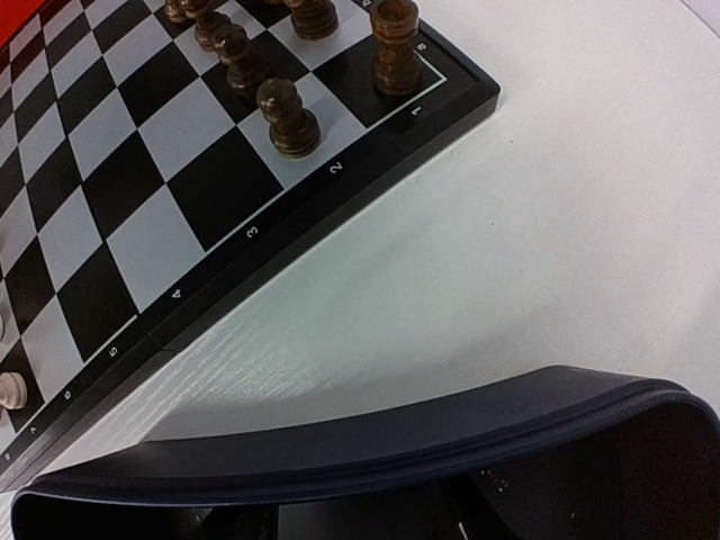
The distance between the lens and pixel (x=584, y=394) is 2.5 inches.
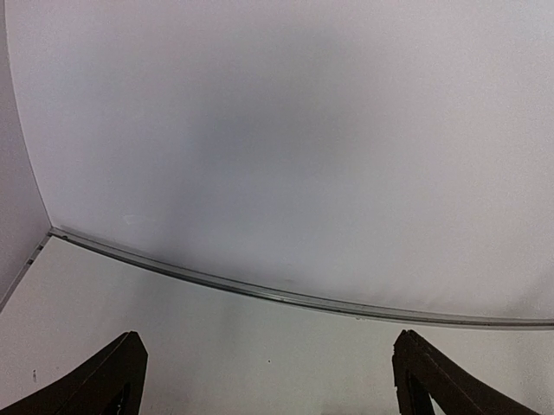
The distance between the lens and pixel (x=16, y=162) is 11.3 inches.
